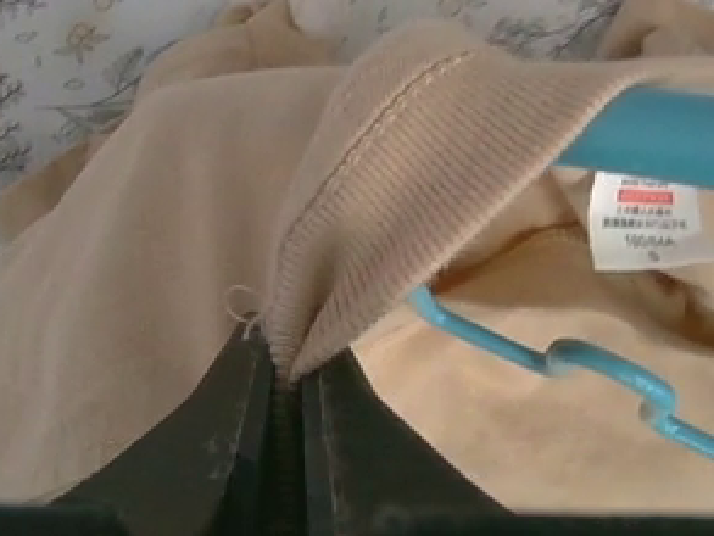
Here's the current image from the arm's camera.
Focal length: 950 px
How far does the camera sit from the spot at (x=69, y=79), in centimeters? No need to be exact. The spot at (x=69, y=79) sits 33 cm from the camera.
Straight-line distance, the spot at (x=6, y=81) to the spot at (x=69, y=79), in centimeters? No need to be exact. The straight-line distance between the spot at (x=6, y=81) and the spot at (x=69, y=79) is 2 cm.
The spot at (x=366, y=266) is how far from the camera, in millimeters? Relative to the camera, the spot at (x=366, y=266) sits at a depth of 119 mm.
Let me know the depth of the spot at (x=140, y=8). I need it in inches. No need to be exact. The z-distance from the camera to the spot at (x=140, y=8) is 13 in.
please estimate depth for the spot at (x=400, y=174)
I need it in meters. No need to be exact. Measured from the camera, the spot at (x=400, y=174) is 0.11 m away.
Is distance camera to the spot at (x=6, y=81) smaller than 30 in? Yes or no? Yes
